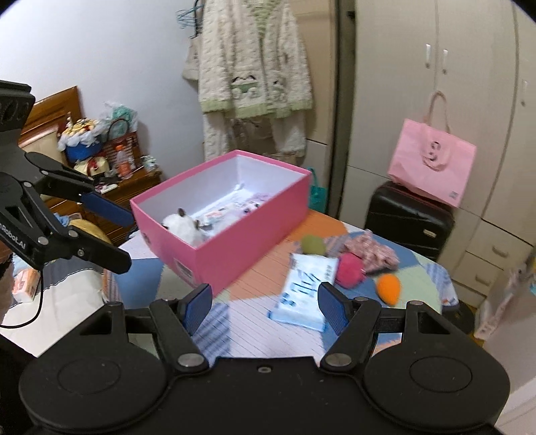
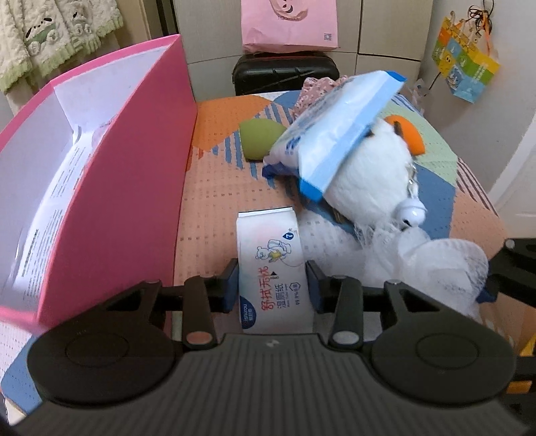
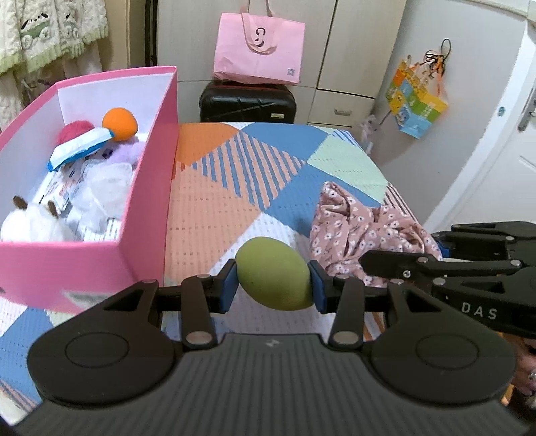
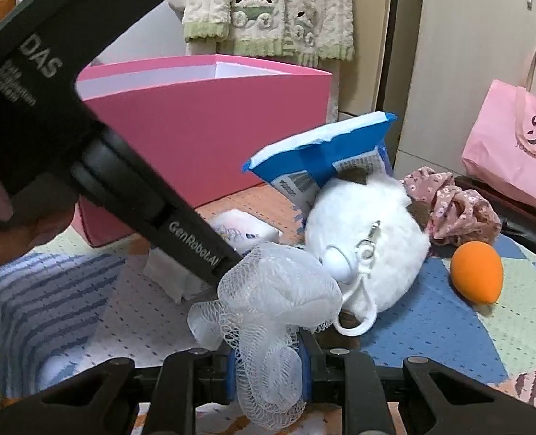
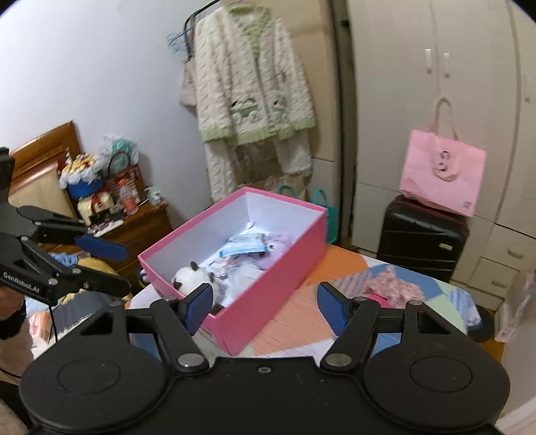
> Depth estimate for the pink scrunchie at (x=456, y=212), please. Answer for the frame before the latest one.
The depth is 245 mm.
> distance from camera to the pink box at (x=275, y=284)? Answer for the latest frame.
That's 363 mm.
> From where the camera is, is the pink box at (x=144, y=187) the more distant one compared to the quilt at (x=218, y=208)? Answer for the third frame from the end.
Nope
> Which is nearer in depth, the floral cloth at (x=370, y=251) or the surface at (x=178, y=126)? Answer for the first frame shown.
The floral cloth at (x=370, y=251), I think.
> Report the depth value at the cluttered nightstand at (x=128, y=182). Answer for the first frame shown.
I'd say 1048 mm.
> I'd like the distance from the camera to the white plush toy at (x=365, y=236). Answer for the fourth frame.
178 mm.
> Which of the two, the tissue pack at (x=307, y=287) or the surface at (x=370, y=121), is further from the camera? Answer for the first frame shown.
The surface at (x=370, y=121), by depth.
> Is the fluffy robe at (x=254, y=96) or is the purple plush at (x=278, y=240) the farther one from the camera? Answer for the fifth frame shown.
The farther one is the fluffy robe.
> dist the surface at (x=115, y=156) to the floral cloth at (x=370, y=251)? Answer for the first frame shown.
I'd say 1275 mm.
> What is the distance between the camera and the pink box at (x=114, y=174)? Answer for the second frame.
Depth: 99 mm.
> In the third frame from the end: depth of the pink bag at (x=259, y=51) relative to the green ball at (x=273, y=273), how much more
The pink bag at (x=259, y=51) is farther by 633 mm.
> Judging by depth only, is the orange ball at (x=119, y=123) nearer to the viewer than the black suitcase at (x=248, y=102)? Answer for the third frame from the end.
Yep
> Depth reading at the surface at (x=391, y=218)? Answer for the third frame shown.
Its depth is about 176 mm.
